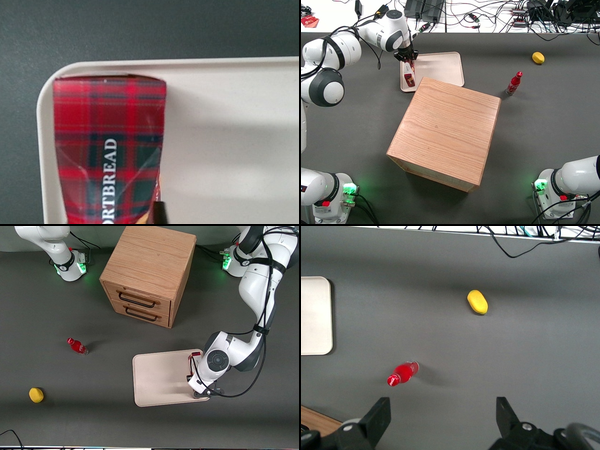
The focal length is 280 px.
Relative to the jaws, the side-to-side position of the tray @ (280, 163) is 11.8 cm to the right.
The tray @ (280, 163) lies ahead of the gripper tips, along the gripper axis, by 4.6 cm.
